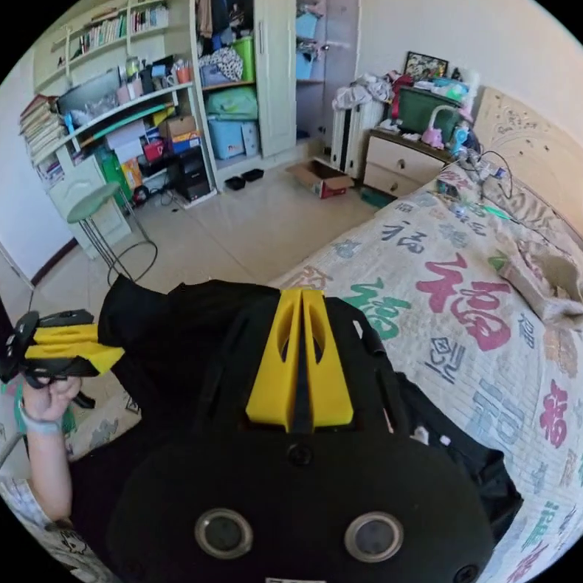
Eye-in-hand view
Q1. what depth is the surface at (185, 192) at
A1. That's 69.8 inches.

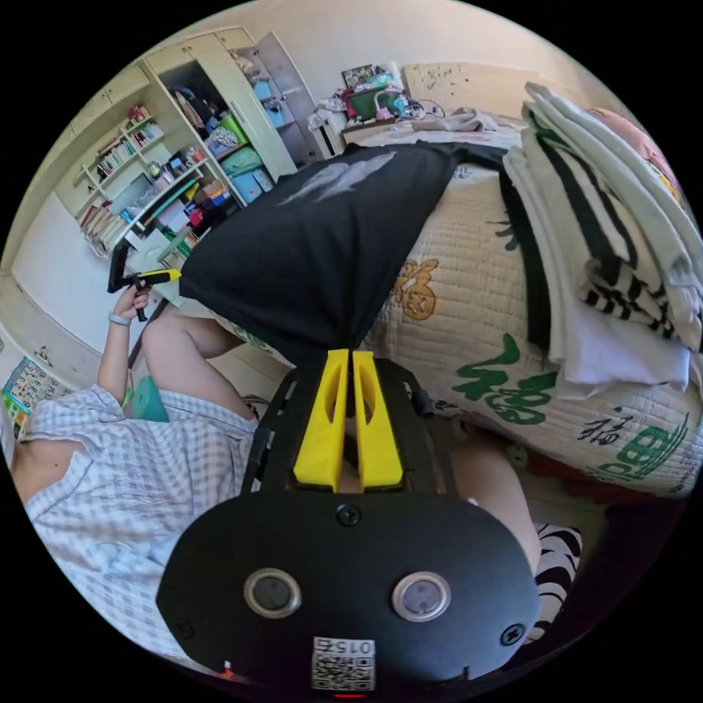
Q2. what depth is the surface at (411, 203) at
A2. That's 11.7 inches.

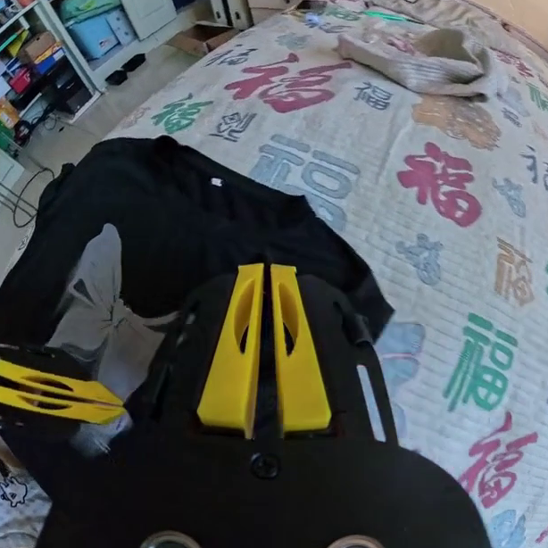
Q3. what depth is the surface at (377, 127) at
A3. That's 15.7 inches.

